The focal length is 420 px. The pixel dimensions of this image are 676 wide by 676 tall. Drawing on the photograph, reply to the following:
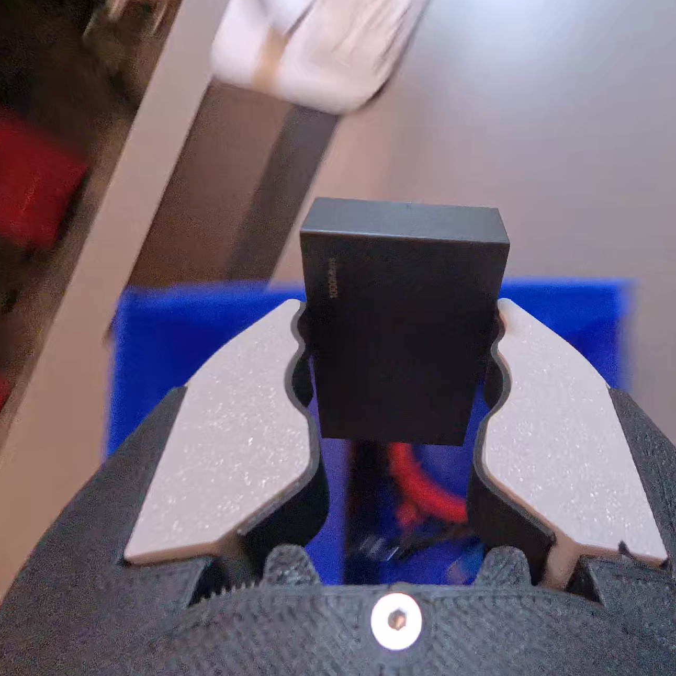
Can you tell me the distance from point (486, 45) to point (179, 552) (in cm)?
36.2

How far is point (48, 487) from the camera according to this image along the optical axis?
0.437 metres

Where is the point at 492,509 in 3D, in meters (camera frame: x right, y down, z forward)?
(0.027, 0.029, 0.068)

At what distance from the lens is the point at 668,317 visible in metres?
0.239

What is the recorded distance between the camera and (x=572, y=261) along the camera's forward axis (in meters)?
0.264

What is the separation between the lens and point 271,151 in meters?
0.363

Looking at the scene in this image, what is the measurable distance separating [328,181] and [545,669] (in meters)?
0.340

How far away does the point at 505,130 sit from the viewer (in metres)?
0.286

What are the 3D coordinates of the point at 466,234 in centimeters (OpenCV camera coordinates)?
(3.4, -2.7, 10.2)

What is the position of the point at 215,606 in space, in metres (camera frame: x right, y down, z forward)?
(-0.014, 0.032, 0.054)

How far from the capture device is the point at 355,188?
33.1cm

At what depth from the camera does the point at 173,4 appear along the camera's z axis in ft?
4.701

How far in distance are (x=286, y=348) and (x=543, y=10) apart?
1.095ft

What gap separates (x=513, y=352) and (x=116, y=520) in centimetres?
8.4

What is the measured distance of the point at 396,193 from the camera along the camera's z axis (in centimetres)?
31.7

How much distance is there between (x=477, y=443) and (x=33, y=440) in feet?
1.599

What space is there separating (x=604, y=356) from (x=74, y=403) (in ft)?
1.463

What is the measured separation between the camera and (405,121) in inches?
12.46
